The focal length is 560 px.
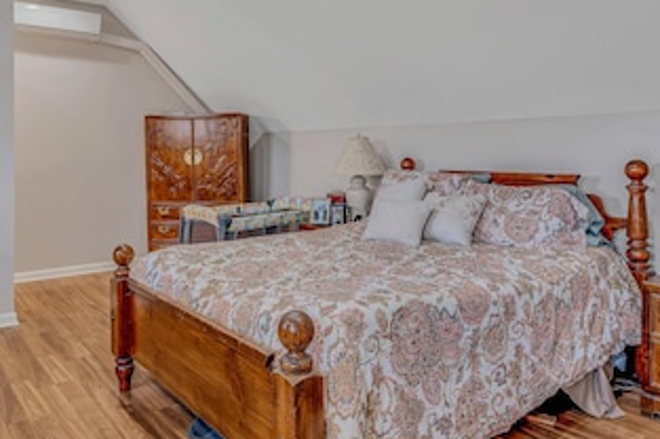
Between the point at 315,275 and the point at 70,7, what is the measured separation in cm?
419

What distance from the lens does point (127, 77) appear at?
543 cm

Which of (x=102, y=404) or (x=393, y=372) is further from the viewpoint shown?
(x=102, y=404)

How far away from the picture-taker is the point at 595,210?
3.23 m

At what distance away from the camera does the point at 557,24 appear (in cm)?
293

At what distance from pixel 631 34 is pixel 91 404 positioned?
10.5 ft

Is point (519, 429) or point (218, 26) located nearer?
point (519, 429)

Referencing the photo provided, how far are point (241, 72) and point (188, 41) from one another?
0.59 m

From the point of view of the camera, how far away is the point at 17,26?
4.61 m

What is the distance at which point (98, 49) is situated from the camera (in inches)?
205

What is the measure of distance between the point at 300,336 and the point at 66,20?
4.42m

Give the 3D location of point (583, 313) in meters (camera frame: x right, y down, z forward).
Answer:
(1.13, 0.40, 2.75)

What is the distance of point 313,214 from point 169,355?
2.22m

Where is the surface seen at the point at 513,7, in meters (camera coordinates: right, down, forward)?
(0.94, -1.12, 2.94)

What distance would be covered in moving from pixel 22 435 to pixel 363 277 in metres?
1.67

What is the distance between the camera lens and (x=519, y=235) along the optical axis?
10.3 ft

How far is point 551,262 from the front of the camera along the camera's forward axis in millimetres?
2765

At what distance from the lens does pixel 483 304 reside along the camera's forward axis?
2.25 meters

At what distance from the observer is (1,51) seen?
11.9 ft

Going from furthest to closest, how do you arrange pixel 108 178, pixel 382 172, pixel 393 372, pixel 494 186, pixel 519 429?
1. pixel 108 178
2. pixel 382 172
3. pixel 494 186
4. pixel 519 429
5. pixel 393 372

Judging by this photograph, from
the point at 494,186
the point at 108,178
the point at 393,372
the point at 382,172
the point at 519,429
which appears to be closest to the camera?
the point at 393,372

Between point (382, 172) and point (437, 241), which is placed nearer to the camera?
point (437, 241)

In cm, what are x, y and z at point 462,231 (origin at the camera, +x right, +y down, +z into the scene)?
(70, 4, 318)
